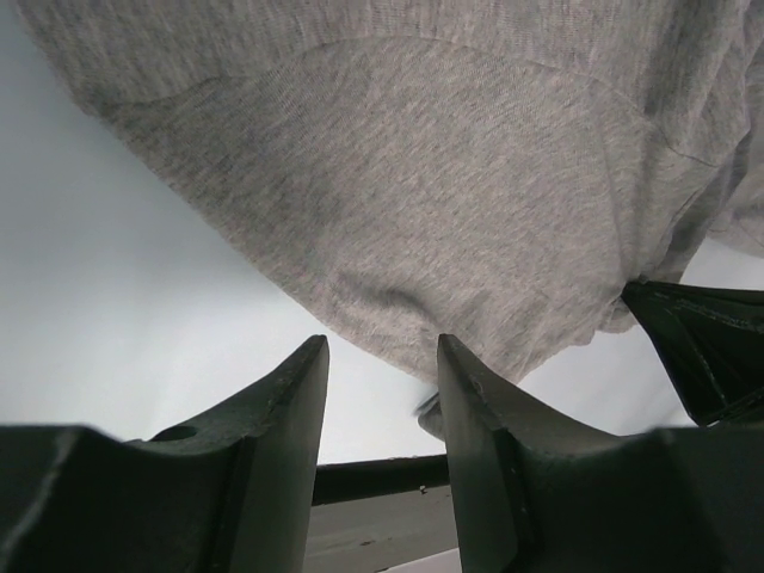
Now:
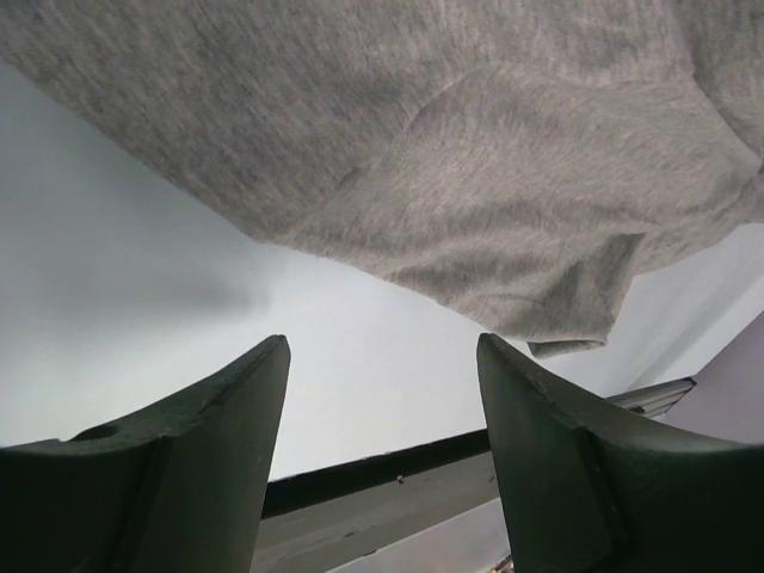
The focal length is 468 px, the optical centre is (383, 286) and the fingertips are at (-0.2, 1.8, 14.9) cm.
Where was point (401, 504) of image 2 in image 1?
[420, 518]
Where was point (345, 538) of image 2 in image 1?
[361, 547]
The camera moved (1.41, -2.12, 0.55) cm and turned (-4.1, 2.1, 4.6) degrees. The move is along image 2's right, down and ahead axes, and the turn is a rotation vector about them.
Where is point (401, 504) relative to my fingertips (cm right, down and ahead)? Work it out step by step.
In image 1: (420, 518)
Lens distortion: small
Without the rotation = (420, 518) rotated by (4.1, -2.1, -4.6) degrees = (418, 474)
Parallax in y = 474 − 504 = -30 px
Pixels from centre = 474 − 286 = 188 px
Depth = (focal length × move down − pixels from centre × move ahead) / parallax = (468 × (-2.12) − 188 × 0.55) / (-30) = (-992.16 − 103.4) / (-30) = -1095.56 / (-30) = 36.5 cm
Right of the camera = (x − centre x) × depth / focal length = (401 − 383) × 36.5 / 468 = 1.4 cm
Down from the camera = (y − centre y) × depth / focal length = (504 − 286) × 36.5 / 468 = 17.0 cm
From the fingertips = (right, down, depth) − fingertips = (1.4, 17.0, 36.5) − (-0.2, 1.8, 14.9) = (1.6, 15.2, 21.6) cm
Between the fingers? no
